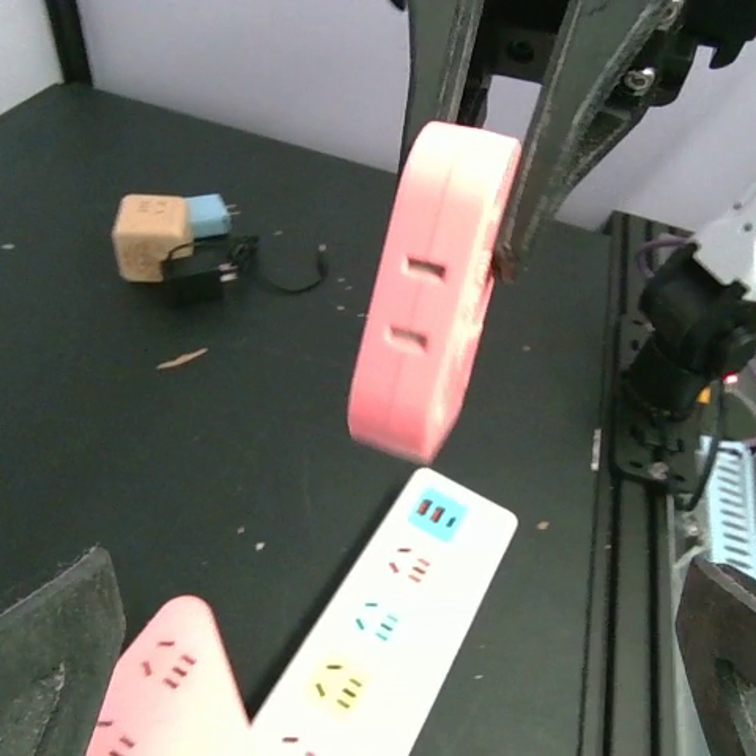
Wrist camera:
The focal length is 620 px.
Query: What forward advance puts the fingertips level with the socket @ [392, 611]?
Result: about 200 mm
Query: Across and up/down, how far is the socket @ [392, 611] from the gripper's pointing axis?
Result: left 6 mm, down 210 mm
